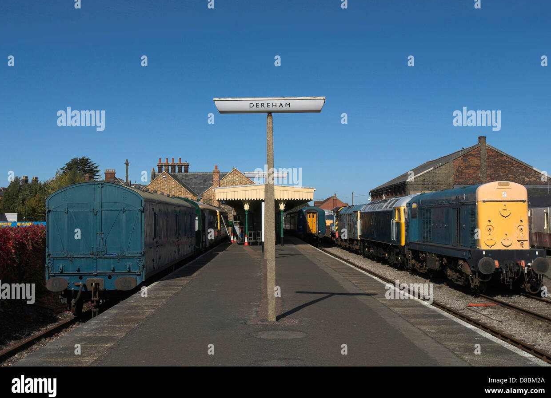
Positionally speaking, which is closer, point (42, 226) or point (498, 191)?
point (498, 191)

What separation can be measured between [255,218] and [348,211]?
41.7 feet

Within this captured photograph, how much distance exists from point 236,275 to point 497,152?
1562 inches

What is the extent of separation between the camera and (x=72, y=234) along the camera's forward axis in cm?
1361

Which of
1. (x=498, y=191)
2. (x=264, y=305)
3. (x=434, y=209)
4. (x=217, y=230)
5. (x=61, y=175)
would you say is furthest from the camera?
(x=61, y=175)

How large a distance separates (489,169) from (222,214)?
28297 millimetres

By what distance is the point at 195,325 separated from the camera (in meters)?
9.93

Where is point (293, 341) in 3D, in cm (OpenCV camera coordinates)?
(33, 256, 858)

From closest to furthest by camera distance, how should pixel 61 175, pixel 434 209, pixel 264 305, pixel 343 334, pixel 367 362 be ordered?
pixel 367 362 → pixel 343 334 → pixel 264 305 → pixel 434 209 → pixel 61 175

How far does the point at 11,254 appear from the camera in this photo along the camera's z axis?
14.0m

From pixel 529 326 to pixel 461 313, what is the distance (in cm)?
148

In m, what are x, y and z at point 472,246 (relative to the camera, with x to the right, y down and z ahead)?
(6.02, 1.47, 14.61)

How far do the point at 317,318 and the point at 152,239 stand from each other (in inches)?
264

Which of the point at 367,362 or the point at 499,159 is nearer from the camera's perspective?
the point at 367,362

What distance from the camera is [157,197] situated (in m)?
16.8

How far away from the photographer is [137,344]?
27.7ft

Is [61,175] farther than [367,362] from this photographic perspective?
Yes

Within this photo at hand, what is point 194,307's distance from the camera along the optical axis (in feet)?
39.1

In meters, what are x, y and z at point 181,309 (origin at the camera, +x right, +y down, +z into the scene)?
(-2.28, 2.70, 11.63)

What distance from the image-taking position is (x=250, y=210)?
153ft

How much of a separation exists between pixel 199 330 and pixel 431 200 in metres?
11.8

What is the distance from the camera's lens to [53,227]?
13.6 meters
